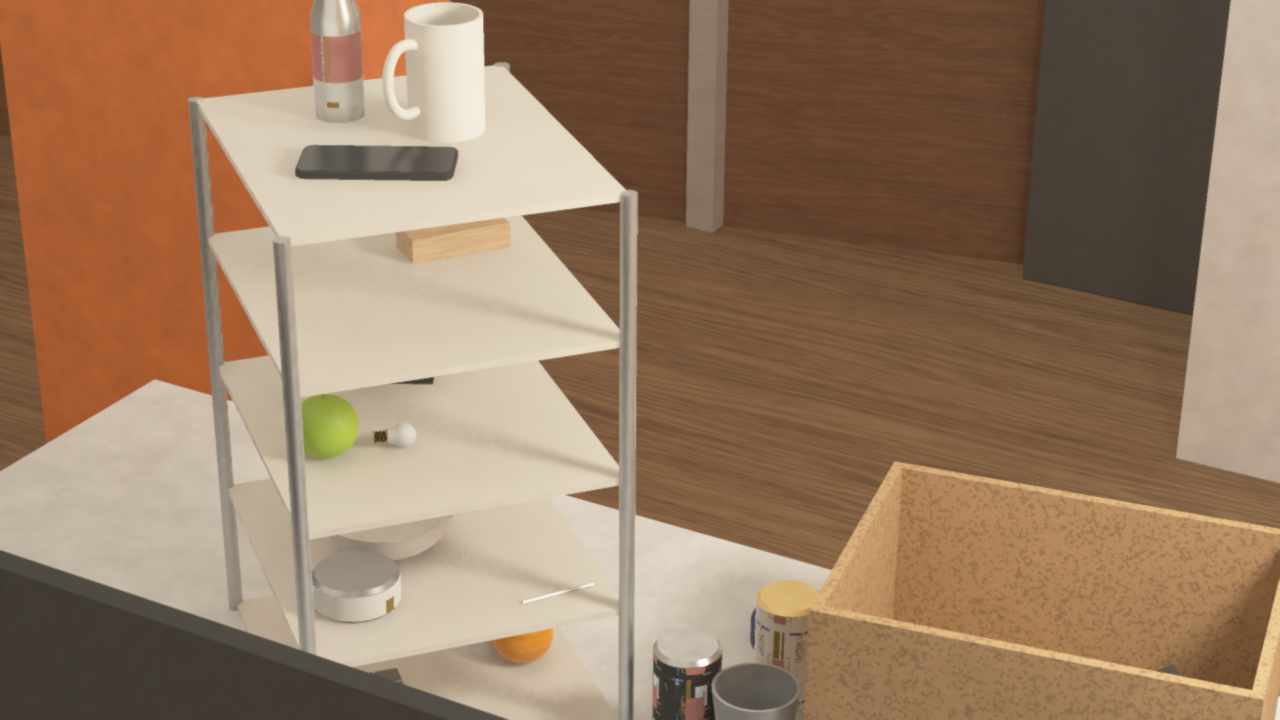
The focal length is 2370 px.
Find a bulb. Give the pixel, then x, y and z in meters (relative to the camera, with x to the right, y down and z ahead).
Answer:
(396,435), at (-0.230, 0.071, 2.237)

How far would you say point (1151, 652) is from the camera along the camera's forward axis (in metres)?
2.35

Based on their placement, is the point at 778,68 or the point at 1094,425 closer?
the point at 1094,425

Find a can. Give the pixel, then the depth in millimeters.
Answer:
(356, 586), 2226 millimeters

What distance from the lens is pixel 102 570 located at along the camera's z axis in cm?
260.4

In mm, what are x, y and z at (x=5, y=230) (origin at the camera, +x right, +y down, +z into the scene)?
(-1463, -299, 5469)

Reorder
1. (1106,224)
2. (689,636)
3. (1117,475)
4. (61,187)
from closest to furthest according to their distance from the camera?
1. (689,636)
2. (61,187)
3. (1117,475)
4. (1106,224)

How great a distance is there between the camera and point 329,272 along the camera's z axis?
2.27m

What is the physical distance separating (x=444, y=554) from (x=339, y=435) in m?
0.21

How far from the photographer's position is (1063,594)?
2362mm

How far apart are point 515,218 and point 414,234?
0.461 feet

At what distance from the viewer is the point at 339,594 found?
87.32 inches

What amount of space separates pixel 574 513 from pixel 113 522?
1.721ft

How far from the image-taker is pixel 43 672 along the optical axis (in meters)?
1.76

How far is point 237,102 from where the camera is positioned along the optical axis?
89.74 inches

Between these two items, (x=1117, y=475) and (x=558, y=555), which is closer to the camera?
(x=558, y=555)

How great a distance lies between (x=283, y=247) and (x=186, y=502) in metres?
0.84

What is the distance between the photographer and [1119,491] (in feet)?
14.40

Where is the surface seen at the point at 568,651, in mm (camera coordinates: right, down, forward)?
(-74, 301, 2451)
